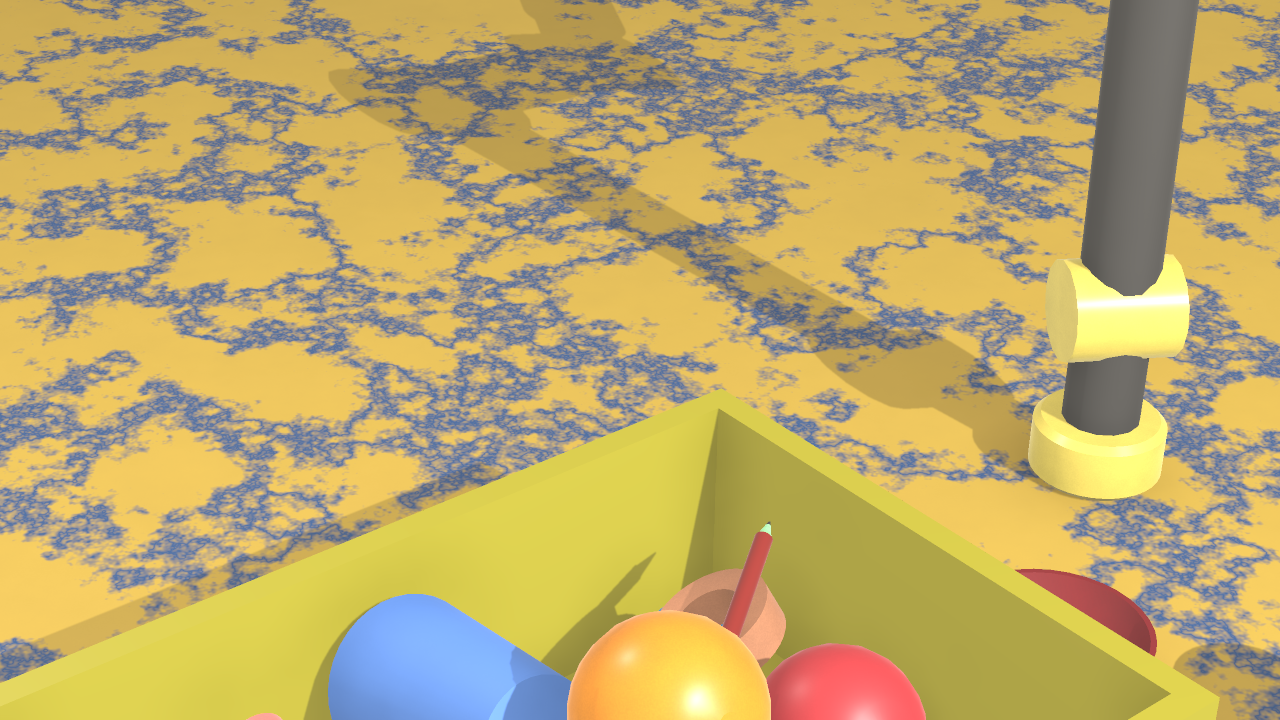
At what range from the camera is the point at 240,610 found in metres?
0.895

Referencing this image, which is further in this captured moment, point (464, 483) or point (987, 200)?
point (987, 200)

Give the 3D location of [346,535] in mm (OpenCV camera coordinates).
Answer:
(-156, 93, 1151)

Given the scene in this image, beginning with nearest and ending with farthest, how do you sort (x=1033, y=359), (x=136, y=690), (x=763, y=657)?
(x=136, y=690)
(x=763, y=657)
(x=1033, y=359)

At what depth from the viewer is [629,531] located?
1.032 metres

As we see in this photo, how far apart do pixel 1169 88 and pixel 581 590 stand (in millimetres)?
386

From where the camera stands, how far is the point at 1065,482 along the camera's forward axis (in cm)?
118.7

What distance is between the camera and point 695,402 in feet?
3.416

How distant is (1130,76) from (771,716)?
399mm

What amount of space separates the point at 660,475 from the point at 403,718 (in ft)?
0.648

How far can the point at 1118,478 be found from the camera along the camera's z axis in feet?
3.863

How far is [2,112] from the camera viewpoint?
64.03 inches

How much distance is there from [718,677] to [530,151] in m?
0.816

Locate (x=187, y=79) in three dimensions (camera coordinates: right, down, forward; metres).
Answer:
(-0.352, -0.218, 1.686)

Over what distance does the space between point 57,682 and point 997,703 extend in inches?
15.51

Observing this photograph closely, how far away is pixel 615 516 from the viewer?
1.021m

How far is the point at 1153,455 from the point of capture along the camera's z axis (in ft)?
3.876

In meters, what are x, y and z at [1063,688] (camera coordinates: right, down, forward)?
(0.176, 0.137, 0.903)

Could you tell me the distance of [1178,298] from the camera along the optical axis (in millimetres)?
1142

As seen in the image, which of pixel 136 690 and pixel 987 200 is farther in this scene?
pixel 987 200

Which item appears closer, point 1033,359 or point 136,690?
point 136,690

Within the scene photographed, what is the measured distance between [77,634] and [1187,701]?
21.29 inches

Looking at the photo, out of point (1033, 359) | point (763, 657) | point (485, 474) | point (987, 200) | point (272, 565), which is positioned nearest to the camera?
point (763, 657)
